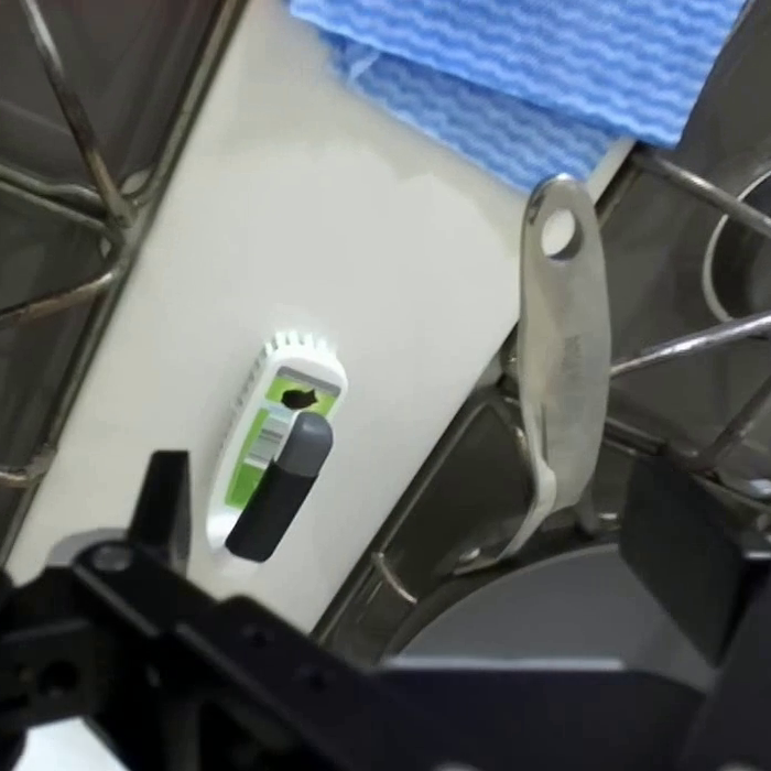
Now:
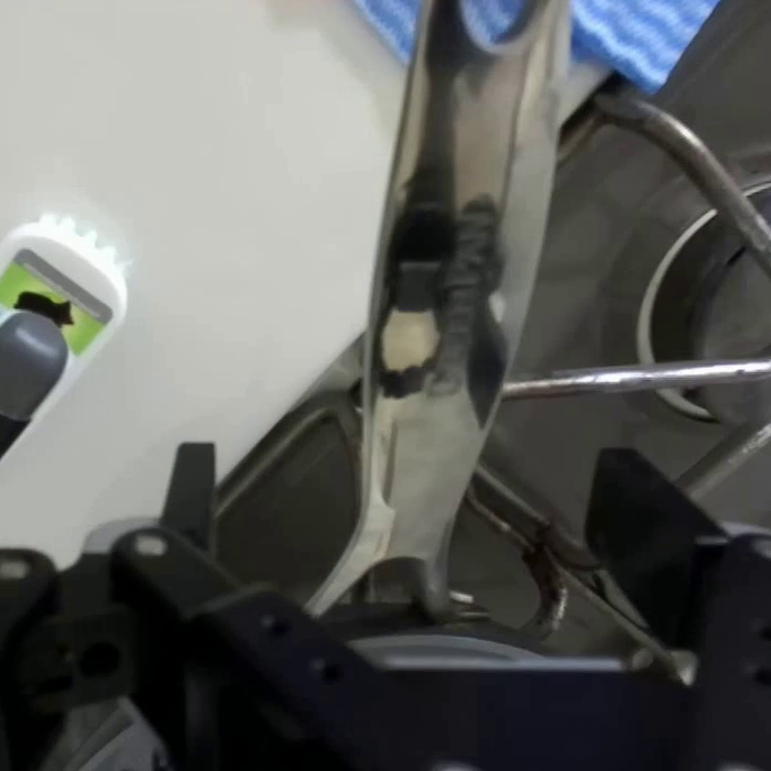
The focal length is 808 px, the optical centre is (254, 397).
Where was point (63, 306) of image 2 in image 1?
[310, 393]
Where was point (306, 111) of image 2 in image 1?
[433, 225]
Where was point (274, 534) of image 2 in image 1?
[464, 493]
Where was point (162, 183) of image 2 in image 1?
[347, 293]
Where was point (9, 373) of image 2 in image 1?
[304, 451]
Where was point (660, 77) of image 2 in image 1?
[676, 136]
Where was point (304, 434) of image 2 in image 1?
[472, 423]
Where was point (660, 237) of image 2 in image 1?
[703, 229]
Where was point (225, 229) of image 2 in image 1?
[393, 310]
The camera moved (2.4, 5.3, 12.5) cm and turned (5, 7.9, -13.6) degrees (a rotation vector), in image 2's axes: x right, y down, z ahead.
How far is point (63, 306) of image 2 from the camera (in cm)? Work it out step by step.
In image 1: (310, 393)
Lens distortion: small
With the camera's turn undone = (310, 393) rotated by (-5, -7.9, 13.6) degrees = (190, 463)
Disparity in y = 463 - 306 = 157 px
Pixels from centre = 463 - 397 = 66 px
Depth = (focal length · move down - pixels from centre · move ahead) / disparity = (808 · 5.3 - 66 · 12.5) / 157 = (4282.4 - 825) / 157 = 3457.4 / 157 = 22.0 cm
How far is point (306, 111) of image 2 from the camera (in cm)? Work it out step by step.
In image 1: (433, 225)
Lens distortion: small
With the camera's turn undone = (433, 225) rotated by (-5, -7.9, 13.6) degrees = (344, 332)
Disparity in y = 332 - 111 = 221 px
Pixels from centre = 332 - 397 = -65 px
Depth = (focal length · move down - pixels from centre · move ahead) / disparity = (808 · 5.3 - (-65) · 12.5) / 221 = (4282.4 - (-812.5)) / 221 = 5094.9 / 221 = 23.1 cm
